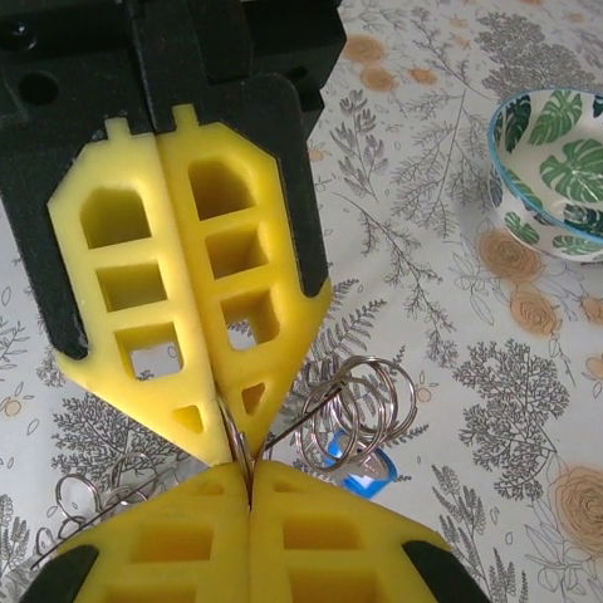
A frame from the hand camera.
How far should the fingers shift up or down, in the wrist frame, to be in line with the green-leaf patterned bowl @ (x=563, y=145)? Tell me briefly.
1.2 inches up.
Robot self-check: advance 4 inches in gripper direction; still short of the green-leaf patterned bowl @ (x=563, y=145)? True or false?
true
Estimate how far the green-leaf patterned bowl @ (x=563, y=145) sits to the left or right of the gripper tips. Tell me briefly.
Roughly 8.2 inches right for the green-leaf patterned bowl @ (x=563, y=145).
